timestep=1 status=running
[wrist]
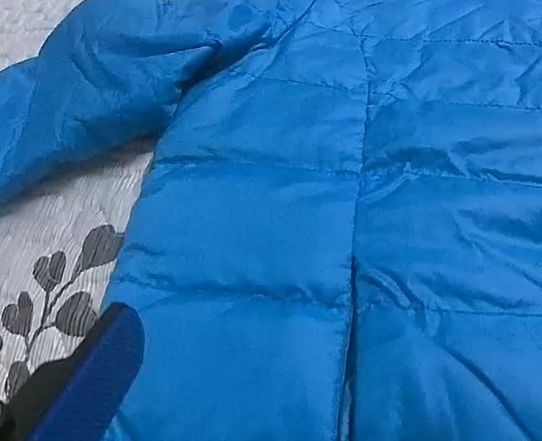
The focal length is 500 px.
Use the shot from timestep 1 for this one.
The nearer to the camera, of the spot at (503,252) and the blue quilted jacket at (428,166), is the spot at (503,252).
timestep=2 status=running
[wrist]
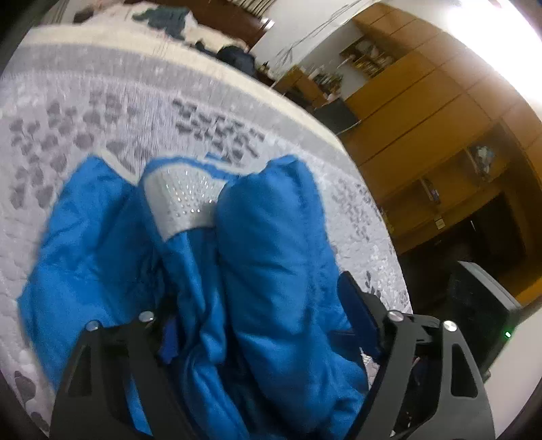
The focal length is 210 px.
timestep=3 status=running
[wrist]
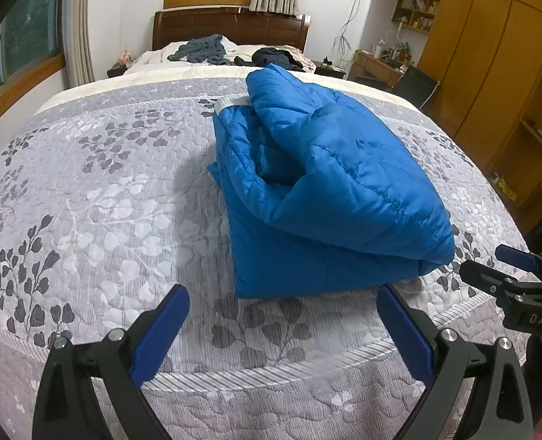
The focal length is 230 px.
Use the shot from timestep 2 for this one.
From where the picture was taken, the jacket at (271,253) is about eleven centimetres away.
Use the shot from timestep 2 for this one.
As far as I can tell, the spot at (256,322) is ten centimetres from the camera.
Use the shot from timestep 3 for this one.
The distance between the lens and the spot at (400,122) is sixty-two centimetres.
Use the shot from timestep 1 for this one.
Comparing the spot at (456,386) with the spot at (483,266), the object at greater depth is the spot at (483,266).
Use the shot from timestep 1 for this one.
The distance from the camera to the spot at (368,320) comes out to seventeen centimetres.
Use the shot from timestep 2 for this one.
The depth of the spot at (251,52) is two hundred four centimetres.
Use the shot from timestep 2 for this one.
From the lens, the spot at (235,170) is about twenty-eight centimetres away.
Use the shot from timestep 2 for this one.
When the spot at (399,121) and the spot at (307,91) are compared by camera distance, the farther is the spot at (307,91).
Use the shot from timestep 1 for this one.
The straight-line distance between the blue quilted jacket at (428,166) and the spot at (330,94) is seven centimetres.
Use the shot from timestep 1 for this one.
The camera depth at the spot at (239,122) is twenty-four centimetres.
